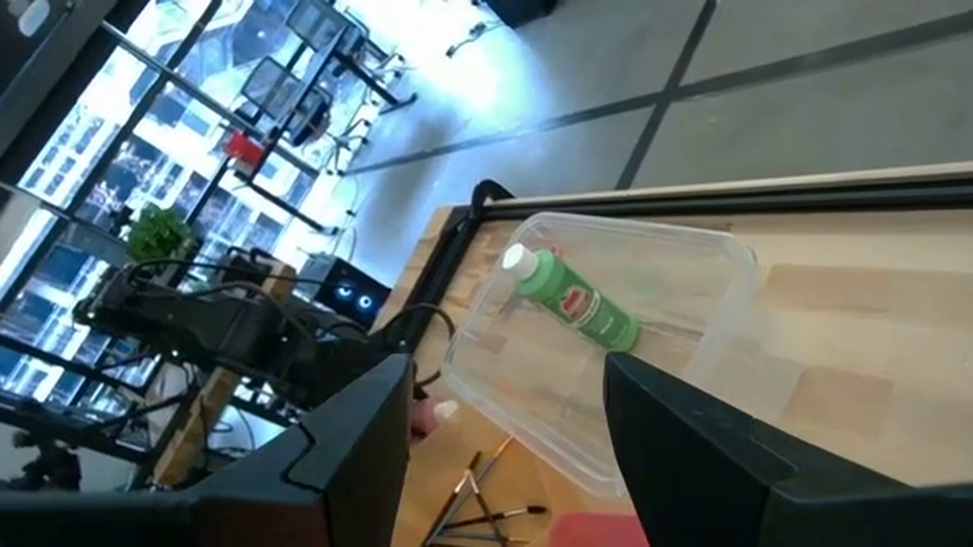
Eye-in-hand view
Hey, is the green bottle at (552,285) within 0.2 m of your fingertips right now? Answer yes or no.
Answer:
No
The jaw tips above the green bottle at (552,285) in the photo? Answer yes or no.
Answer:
No
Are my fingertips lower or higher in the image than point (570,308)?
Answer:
Lower
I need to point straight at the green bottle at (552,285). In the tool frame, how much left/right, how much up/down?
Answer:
0.065 m to the right, then 0.110 m down
